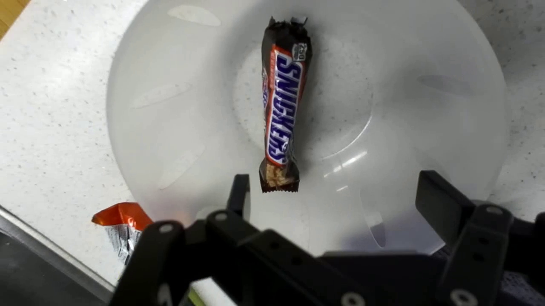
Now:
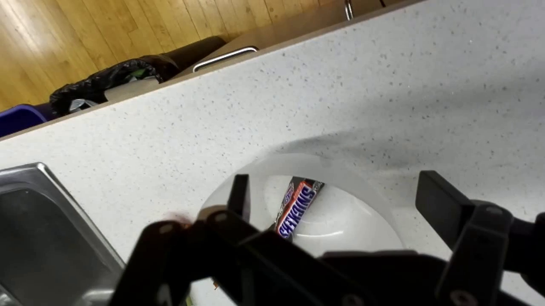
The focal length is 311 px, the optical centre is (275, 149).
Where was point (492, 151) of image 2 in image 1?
out of view
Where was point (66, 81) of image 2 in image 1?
hidden
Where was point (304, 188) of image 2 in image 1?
[279, 60]
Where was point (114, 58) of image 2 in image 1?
hidden
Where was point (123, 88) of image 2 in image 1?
hidden
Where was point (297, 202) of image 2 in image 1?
[277, 90]
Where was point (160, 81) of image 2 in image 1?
hidden
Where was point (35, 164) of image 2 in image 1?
out of view
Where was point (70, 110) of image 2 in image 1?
hidden
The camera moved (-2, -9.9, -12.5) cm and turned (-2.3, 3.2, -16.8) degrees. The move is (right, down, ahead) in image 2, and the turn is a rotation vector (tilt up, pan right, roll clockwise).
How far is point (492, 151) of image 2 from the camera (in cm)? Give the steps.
In image 1: out of view, so can't triangulate
Depth by eye ≈ 28.3 cm
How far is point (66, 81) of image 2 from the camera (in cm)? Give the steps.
In image 1: hidden, so can't triangulate
Depth by eye ≈ 146.9 cm
